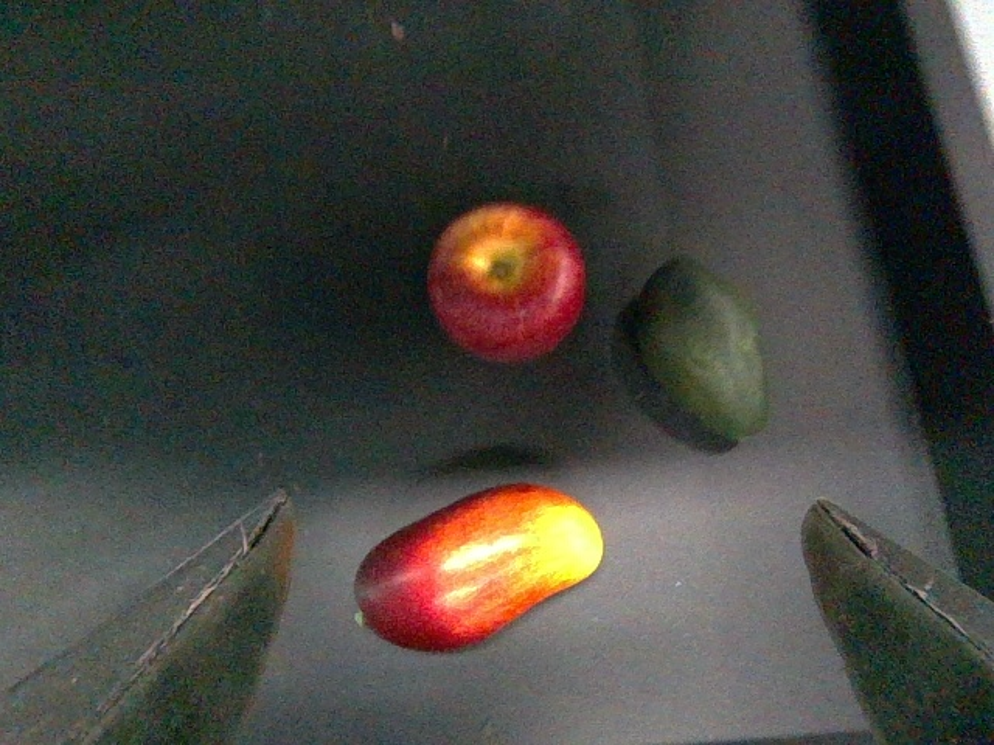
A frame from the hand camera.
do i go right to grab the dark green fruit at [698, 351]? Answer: Yes.
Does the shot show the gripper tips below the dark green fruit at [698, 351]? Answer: Yes.
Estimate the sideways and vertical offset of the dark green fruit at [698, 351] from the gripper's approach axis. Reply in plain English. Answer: The in-plane displacement from the gripper axis to the dark green fruit at [698, 351] amounts to 9.1 cm right and 7.2 cm down.
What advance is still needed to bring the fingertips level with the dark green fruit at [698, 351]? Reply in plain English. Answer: Moving straight along its axis, the tool tip reaches the level of the dark green fruit at [698, 351] after 19.7 cm.
